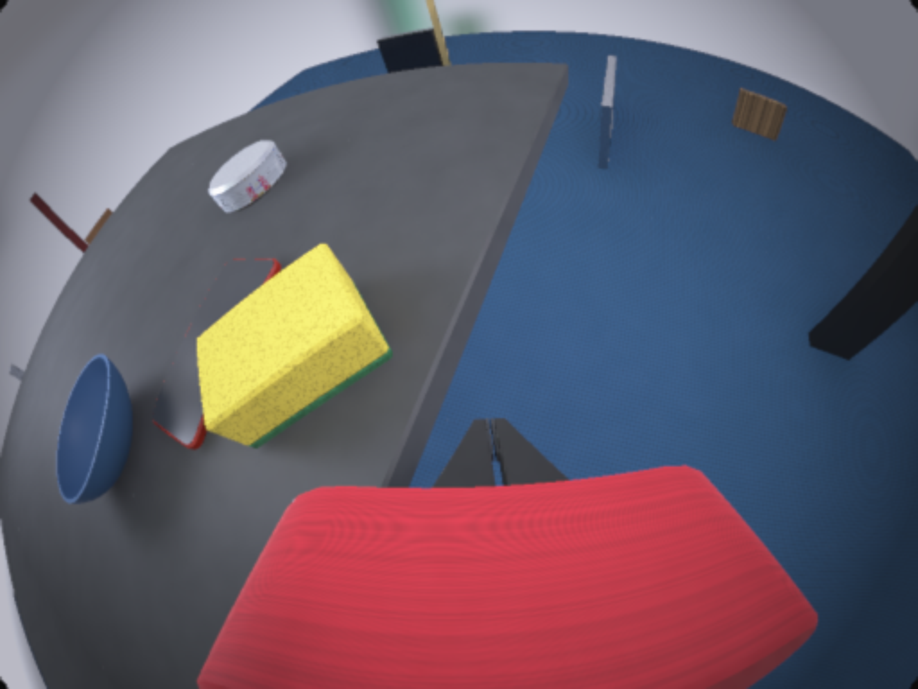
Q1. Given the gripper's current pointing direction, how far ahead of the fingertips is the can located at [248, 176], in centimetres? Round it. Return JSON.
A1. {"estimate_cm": 17}

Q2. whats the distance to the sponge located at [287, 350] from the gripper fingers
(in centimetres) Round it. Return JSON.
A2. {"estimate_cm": 9}

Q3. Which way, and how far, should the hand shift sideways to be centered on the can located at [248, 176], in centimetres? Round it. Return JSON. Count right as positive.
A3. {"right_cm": -21}

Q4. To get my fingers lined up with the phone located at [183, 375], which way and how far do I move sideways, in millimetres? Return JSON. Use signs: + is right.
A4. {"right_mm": -203}

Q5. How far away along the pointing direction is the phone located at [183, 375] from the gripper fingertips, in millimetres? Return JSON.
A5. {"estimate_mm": 53}

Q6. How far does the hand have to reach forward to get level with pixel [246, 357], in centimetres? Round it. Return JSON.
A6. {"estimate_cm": 1}

